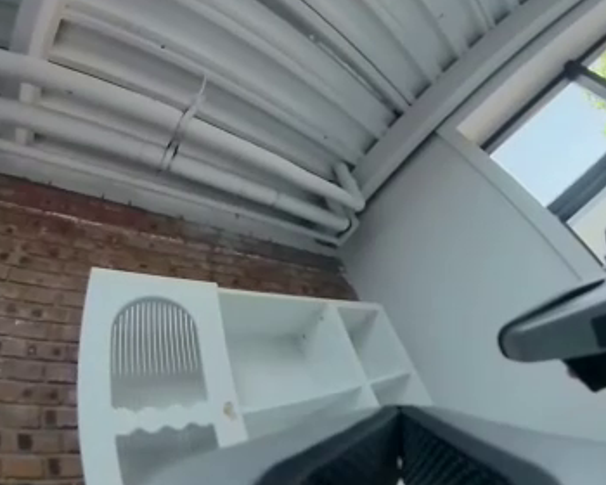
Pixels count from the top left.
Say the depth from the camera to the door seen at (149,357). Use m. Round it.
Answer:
About 0.50 m.
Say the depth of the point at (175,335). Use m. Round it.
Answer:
About 0.57 m.
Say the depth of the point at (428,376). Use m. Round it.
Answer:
About 1.08 m.
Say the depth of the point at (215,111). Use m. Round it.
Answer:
About 1.35 m.
